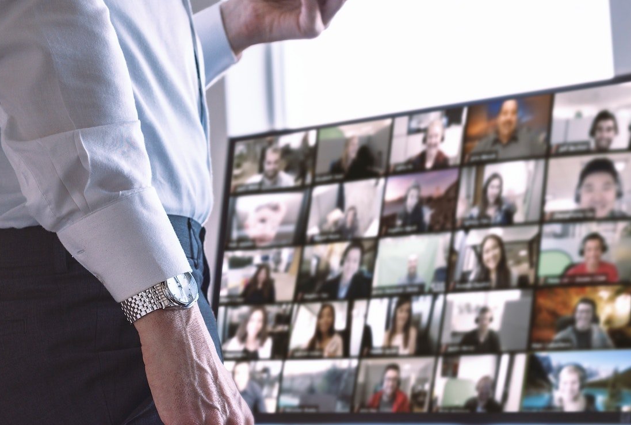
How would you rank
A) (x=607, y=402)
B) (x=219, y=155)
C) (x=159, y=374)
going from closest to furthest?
1. (x=159, y=374)
2. (x=607, y=402)
3. (x=219, y=155)

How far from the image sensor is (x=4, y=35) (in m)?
0.75

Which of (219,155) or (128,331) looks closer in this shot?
(128,331)

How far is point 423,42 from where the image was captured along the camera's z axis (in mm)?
2191

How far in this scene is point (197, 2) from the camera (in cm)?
226

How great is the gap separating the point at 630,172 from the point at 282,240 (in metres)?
0.51

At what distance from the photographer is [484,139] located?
1416 mm

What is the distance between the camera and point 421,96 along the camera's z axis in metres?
2.18

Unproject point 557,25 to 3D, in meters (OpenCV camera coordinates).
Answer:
(0.45, -0.35, 2.00)

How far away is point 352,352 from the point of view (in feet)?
4.68

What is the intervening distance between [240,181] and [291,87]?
0.77m

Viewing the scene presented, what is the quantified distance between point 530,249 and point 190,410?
694 millimetres

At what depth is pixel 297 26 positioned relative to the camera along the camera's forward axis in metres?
1.30

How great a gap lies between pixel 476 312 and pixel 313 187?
33 centimetres

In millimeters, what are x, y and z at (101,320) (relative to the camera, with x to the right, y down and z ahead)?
(-159, 80, 798)

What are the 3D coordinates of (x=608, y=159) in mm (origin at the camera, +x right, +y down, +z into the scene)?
(359, -65, 1318)

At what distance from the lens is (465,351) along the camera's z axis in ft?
4.39

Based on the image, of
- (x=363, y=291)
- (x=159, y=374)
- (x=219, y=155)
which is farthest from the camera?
(x=219, y=155)

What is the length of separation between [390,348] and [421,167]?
0.82ft

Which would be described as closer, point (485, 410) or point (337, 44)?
point (485, 410)

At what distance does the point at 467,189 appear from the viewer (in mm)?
1408

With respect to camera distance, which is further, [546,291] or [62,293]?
[546,291]

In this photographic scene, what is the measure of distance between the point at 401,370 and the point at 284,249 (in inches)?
10.9
